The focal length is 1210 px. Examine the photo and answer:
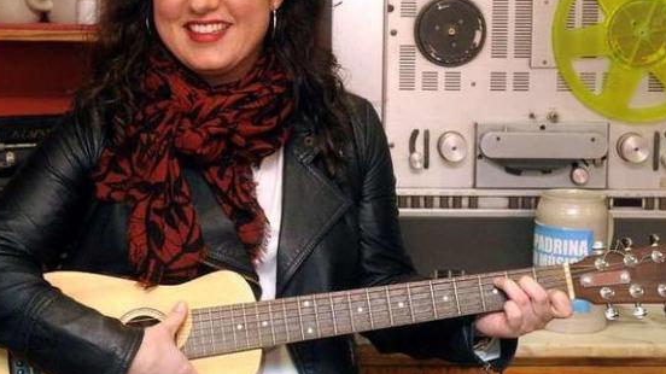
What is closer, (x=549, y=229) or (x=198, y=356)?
(x=198, y=356)

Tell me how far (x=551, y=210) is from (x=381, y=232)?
1.14ft

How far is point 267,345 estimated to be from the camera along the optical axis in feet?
5.08

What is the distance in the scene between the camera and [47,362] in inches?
58.5

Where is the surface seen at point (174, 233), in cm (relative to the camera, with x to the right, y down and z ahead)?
(-21, 6, 157)

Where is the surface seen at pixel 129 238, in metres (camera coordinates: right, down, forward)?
(-0.27, 0.07, 1.58)

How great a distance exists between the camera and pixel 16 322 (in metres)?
1.49

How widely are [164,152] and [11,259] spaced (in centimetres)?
24

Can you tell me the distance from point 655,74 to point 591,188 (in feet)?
0.71

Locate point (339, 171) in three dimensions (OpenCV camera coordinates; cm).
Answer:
(1, -2, 167)

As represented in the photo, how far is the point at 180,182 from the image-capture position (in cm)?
161

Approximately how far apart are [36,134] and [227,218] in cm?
57

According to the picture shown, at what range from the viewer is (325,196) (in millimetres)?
1648

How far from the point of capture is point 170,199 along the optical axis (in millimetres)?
1591

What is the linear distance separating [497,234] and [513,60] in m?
0.29

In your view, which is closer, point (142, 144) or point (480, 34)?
point (142, 144)

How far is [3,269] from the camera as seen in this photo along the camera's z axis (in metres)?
1.51

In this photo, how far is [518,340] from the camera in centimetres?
172

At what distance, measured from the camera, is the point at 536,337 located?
1.87m

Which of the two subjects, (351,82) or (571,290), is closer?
(571,290)

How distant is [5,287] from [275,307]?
34cm
